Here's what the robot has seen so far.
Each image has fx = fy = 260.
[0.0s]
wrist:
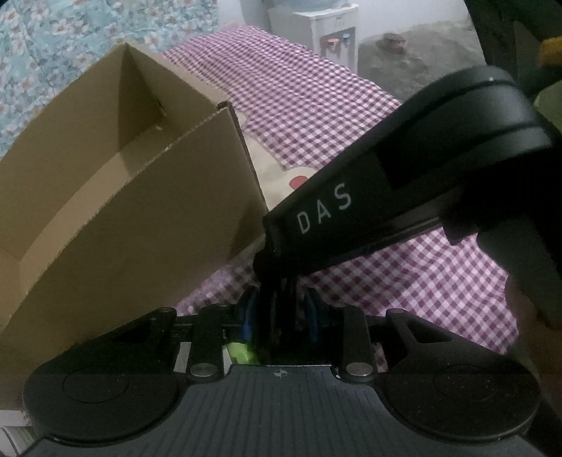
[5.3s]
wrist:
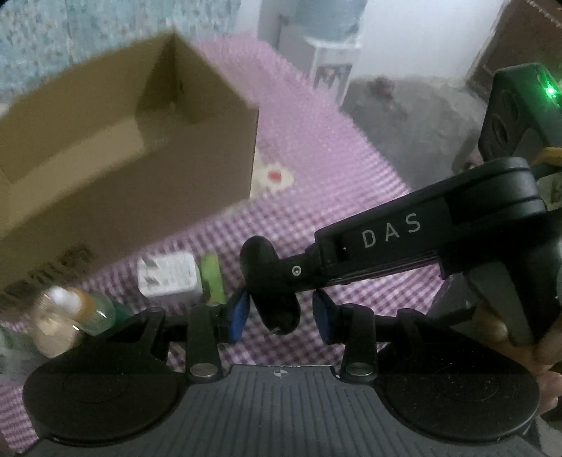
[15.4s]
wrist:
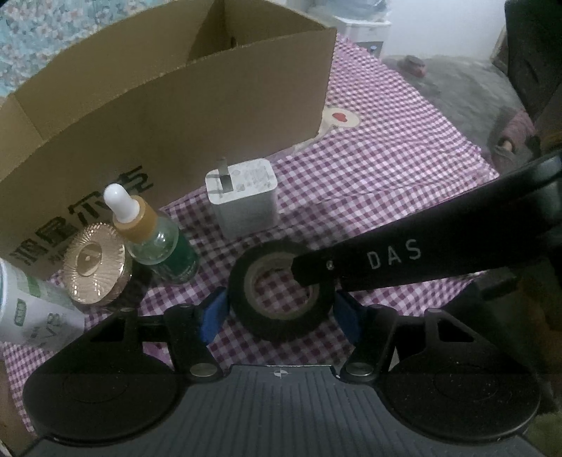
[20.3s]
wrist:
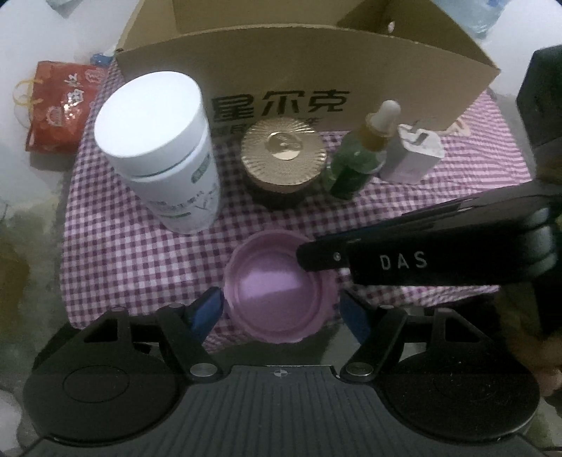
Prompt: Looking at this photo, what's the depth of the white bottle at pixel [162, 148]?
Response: 8.2 cm.

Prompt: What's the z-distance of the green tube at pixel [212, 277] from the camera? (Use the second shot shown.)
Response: 18.7 cm.

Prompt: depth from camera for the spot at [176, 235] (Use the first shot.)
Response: 11.6 cm.

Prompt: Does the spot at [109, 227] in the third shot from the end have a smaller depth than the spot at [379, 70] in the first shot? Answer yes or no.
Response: Yes.

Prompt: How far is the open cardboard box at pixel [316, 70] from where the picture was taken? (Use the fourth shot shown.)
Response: 13.7 cm.

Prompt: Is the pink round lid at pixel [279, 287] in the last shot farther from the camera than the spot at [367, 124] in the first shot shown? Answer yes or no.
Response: No.

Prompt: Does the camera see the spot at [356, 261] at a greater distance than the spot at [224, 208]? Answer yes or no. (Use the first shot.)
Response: Yes.

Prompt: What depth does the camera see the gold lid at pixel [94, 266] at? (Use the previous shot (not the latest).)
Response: 13.0 cm.

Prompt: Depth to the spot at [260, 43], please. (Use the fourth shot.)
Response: 11.0 cm.

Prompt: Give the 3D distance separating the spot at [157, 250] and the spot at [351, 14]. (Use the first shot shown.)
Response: 101.2 cm.

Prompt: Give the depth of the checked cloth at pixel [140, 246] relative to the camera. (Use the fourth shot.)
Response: 16.6 cm.

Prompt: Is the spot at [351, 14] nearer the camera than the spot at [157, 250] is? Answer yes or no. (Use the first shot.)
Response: No.

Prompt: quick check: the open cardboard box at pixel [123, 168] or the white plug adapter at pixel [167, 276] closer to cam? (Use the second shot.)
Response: The open cardboard box.

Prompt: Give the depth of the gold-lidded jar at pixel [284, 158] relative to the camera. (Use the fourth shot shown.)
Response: 15.4 cm.

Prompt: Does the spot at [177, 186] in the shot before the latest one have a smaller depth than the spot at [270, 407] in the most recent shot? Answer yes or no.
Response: No.

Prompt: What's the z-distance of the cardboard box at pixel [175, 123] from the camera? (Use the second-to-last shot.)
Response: 13.9 cm.

